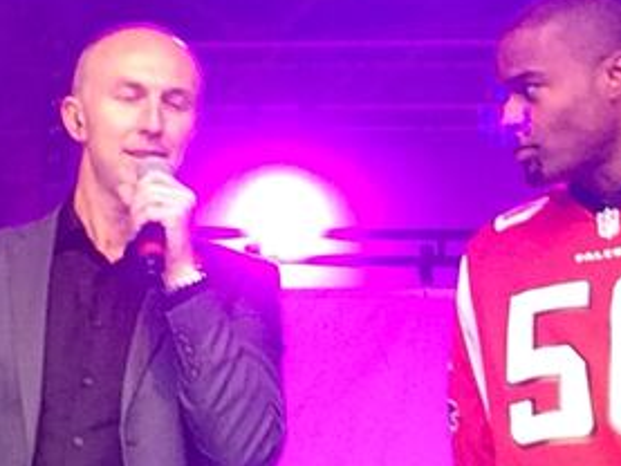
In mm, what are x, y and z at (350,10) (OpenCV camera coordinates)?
(206, -1139, 10446)

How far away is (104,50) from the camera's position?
124 inches

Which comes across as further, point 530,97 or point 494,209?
point 494,209

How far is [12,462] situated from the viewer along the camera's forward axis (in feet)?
9.44

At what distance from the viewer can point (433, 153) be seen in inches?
423

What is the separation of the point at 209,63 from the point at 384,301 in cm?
304

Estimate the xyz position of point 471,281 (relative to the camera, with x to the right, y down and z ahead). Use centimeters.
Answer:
(24, 7, 302)

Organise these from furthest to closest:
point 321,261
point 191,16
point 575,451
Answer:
point 191,16 > point 321,261 > point 575,451

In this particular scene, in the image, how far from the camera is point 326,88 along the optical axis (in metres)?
9.92

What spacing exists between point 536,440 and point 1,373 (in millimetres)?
769

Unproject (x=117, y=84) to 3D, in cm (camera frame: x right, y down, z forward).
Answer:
(-29, -22, 307)

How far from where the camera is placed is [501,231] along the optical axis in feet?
9.99

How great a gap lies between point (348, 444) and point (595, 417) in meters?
4.29

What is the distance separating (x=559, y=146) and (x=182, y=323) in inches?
23.2

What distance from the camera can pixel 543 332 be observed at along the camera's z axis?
112 inches

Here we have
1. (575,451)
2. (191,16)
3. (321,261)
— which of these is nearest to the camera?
(575,451)

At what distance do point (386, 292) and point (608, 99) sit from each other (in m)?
4.34

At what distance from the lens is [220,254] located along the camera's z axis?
3035 millimetres

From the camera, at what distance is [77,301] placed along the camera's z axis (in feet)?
9.97

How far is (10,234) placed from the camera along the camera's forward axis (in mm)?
3105

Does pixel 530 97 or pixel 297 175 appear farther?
pixel 297 175

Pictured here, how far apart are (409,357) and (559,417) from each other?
4358 millimetres

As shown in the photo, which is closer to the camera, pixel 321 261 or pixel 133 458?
pixel 133 458
